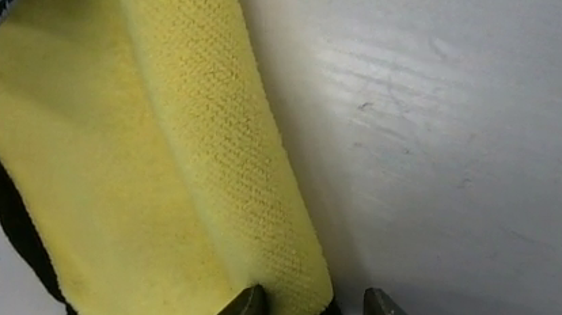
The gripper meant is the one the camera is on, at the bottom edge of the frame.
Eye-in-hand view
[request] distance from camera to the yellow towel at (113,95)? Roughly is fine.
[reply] 15 cm
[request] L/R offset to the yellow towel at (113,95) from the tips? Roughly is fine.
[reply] 6 cm to the left
